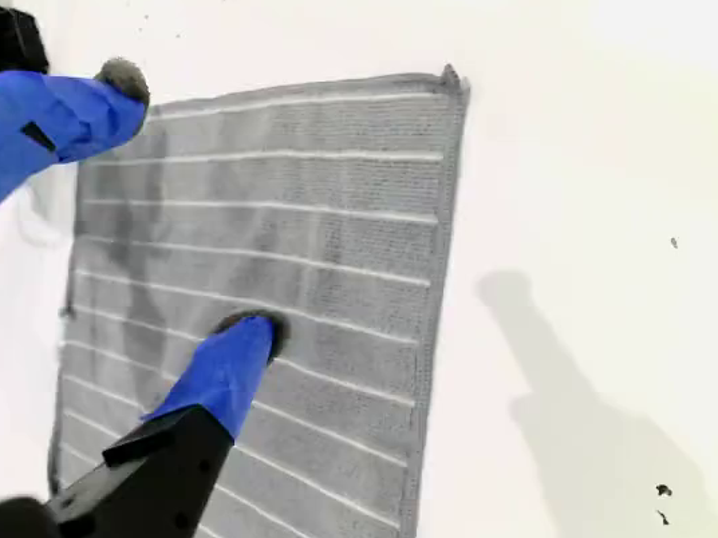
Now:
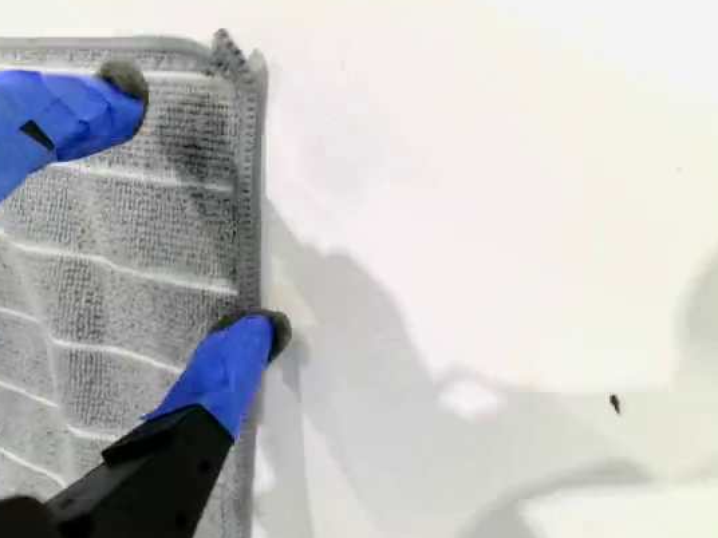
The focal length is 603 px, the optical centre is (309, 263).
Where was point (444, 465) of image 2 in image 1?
[573, 319]
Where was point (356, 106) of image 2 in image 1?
[523, 105]
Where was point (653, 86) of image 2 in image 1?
[692, 79]
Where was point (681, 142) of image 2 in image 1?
[709, 106]
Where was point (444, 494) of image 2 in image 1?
[573, 339]
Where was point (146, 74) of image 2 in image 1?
[390, 100]
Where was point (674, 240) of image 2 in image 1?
[709, 158]
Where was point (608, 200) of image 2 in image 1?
[672, 141]
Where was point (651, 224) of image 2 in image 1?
[696, 151]
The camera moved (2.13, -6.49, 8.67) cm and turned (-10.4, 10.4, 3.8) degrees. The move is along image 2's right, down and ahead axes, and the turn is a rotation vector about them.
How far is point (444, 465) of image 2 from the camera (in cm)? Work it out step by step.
Match in image 1: (573, 319)
Lens distortion: small
Without the rotation = (573, 319) rotated by (10.4, -10.4, -3.8) degrees = (451, 196)
Shift in y = 196 - 465 = -269 px
Pixels from centre = 196 - 263 = -67 px
Depth = (focal length · move down - pixels from centre · move ahead) / shift = (603 · (-6.49) - (-67) · 8.67) / (-269) = (-3913.47 - (-580.89)) / (-269) = -3332.58 / (-269) = 12.4 cm
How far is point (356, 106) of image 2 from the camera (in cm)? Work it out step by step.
Match in image 1: (523, 105)
Lens distortion: small
Without the rotation = (523, 105) rotated by (10.4, -10.4, -3.8) degrees = (401, -20)
Shift in y = -20 - 106 = -126 px
Pixels from centre = -20 - 263 = -283 px
Depth = (focal length · move down - pixels from centre · move ahead) / shift = (603 · (-6.49) - (-283) · 8.67) / (-126) = (-3913.47 - (-2453.61)) / (-126) = -1459.86 / (-126) = 11.6 cm
